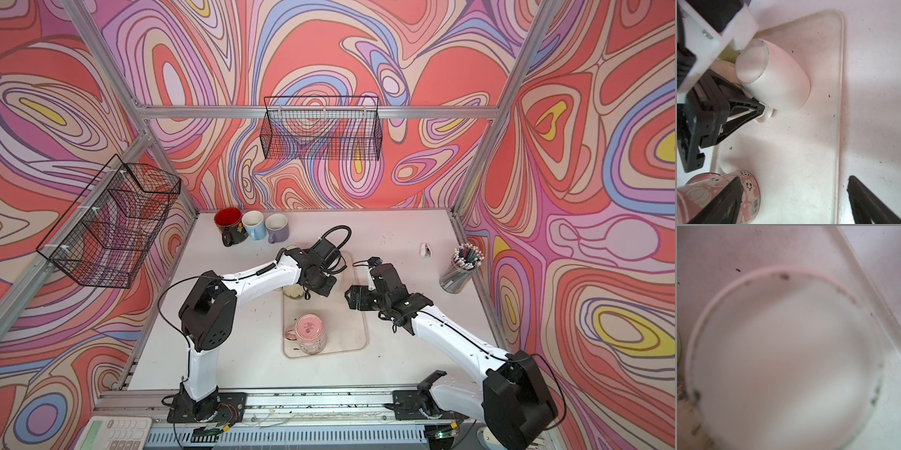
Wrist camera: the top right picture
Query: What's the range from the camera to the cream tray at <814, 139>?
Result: About 0.200 m from the camera.
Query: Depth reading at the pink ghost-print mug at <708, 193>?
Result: It's roughly 0.167 m from the lens.
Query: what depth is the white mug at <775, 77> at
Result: Roughly 0.152 m.
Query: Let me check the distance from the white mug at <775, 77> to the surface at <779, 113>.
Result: It's about 0.096 m.
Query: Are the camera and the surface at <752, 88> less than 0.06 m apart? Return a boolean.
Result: False
